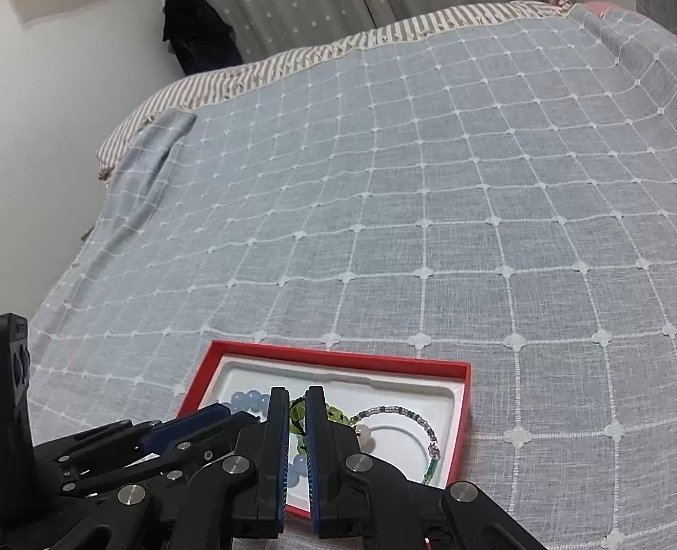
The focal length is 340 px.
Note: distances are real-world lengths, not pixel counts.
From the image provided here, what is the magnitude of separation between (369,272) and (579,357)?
19.9 centimetres

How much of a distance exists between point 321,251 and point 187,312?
0.173m

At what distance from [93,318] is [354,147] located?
20.99 inches

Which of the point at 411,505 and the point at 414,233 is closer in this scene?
the point at 411,505

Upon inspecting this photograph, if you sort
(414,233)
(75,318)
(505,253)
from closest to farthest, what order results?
(505,253) → (414,233) → (75,318)

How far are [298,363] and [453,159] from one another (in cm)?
35.3

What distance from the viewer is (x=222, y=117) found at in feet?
2.577

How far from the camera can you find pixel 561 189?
0.314 meters

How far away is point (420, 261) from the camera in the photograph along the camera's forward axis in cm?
30.5

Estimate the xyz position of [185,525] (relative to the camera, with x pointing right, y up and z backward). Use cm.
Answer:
(-2.9, -5.0, -4.8)

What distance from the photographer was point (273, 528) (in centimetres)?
5.9

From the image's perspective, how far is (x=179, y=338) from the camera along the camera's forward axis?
343 millimetres

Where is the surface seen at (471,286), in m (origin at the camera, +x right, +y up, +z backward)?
(0.111, -0.008, -0.266)

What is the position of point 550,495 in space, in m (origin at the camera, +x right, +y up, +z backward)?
(0.128, -0.119, -0.135)

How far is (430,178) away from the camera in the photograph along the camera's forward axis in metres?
0.406

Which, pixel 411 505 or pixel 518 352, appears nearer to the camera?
pixel 411 505

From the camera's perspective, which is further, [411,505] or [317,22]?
[317,22]

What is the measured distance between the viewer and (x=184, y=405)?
206mm

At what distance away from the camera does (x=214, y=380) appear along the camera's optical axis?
227 millimetres

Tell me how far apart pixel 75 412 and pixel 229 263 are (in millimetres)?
293

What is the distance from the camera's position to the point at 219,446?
0.494ft

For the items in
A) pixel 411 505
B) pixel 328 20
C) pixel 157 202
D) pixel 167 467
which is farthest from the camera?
pixel 328 20

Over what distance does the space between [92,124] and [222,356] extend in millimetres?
1969
